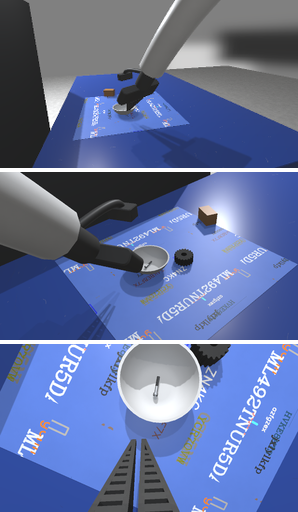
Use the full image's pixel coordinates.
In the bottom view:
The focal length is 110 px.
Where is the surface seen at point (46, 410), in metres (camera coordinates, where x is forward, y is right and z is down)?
(0.138, -0.129, -0.021)

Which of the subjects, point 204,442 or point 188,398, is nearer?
point 188,398

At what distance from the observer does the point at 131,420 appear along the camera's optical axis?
144 millimetres

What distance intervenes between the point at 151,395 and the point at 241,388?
0.124 m

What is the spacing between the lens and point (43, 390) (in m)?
0.137

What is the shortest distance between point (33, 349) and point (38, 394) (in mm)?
55

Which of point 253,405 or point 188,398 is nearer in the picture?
point 188,398

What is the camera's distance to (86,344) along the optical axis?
13.7cm

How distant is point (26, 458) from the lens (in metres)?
0.139

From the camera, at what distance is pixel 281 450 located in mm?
156

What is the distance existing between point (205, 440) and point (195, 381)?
0.257ft

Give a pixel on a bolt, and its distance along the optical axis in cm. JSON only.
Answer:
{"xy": [156, 386], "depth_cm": 13.5}

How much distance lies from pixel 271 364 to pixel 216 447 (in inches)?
5.42

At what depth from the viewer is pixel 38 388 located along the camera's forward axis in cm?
13.6

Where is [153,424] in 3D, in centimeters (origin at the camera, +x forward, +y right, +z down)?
(14.5, 0.6, -0.5)

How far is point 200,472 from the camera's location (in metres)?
0.151

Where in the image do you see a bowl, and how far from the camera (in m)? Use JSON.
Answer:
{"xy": [171, 384], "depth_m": 0.141}

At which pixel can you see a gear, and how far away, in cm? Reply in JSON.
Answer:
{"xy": [209, 353], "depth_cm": 12.7}

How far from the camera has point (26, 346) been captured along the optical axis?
13.4 centimetres
